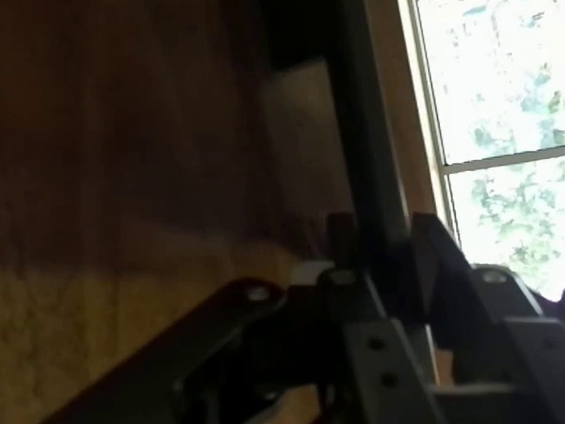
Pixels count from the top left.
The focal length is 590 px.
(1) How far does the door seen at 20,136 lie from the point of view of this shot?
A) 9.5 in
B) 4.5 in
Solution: B
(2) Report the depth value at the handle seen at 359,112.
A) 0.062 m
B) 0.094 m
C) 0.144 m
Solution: C
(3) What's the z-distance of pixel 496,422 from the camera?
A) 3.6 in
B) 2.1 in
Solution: A
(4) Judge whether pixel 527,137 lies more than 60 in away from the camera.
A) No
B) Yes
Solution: B
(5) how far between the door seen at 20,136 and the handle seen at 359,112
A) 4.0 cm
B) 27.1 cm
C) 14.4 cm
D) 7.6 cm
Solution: D
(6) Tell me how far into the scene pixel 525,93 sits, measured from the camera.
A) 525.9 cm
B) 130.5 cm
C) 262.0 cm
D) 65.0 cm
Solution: C
